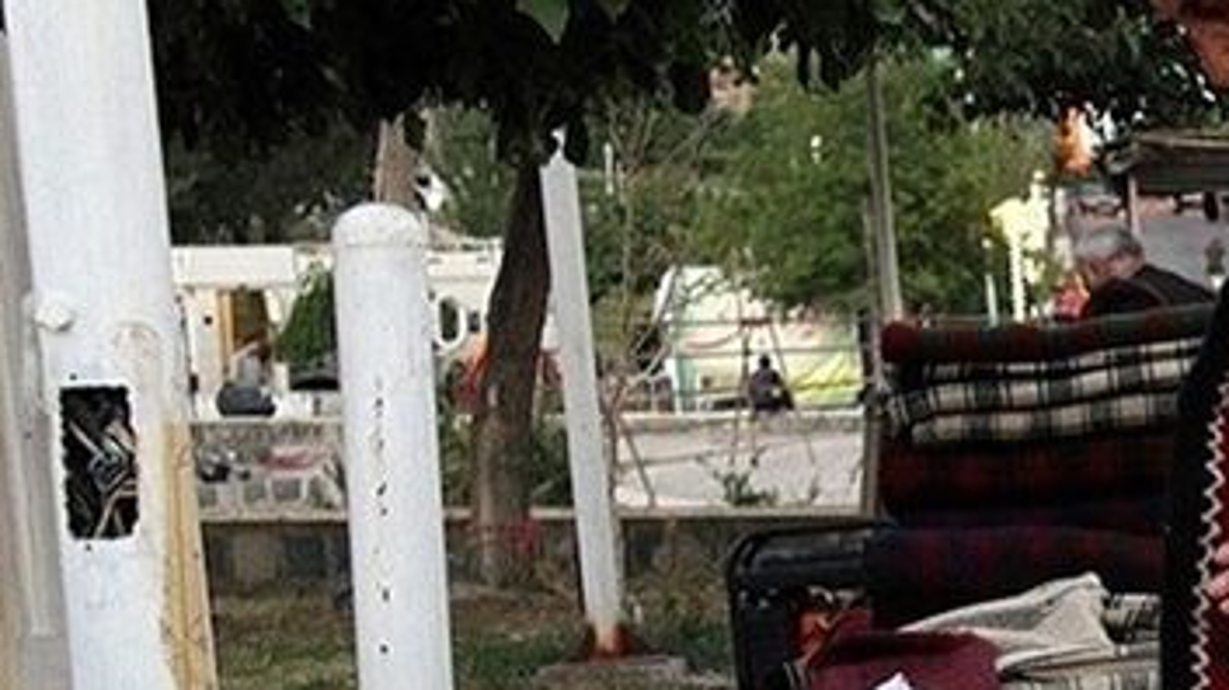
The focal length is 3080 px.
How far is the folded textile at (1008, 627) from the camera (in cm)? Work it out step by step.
Endpoints: (901, 630), (1105, 602)
Real size ≈ 33.7 cm
Apparent size = √((1105 - 901)² + (630 - 602)²) = 206 px
Depth = focal length × real size / apparent size = 3080 × 33.7 / 206 = 503.9 cm
